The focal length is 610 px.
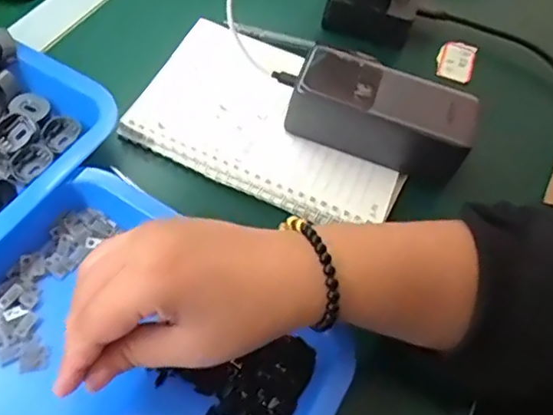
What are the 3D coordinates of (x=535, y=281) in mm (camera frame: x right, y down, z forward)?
(146, 42, 361)

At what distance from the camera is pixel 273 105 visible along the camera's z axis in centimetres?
47.0

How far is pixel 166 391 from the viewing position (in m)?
0.351

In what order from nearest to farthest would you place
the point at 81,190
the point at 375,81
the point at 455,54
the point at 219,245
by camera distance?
the point at 219,245 → the point at 81,190 → the point at 375,81 → the point at 455,54

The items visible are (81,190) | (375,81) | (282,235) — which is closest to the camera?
(282,235)

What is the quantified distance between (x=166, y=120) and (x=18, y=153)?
107 mm

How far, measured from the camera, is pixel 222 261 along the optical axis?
0.927 feet

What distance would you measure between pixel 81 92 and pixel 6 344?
0.589 ft

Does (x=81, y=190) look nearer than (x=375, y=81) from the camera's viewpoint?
Yes

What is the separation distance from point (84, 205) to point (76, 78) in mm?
98

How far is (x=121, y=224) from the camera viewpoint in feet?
1.300

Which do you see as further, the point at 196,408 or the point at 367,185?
the point at 367,185

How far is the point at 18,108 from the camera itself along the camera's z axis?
1.390 ft

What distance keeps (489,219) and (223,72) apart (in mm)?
224

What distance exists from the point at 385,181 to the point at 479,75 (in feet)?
0.556

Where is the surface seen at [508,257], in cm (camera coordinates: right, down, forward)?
(13.2, 2.8, 36.4)

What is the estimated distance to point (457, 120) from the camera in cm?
43.9

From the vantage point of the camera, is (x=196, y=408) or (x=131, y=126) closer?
(x=196, y=408)

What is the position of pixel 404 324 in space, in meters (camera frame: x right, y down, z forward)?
(0.070, 0.064, 0.347)

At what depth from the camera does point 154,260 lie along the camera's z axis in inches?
10.82

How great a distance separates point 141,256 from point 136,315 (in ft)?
0.088

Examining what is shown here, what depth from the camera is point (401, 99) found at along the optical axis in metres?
0.438

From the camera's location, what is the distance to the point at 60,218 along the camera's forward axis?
1.294ft
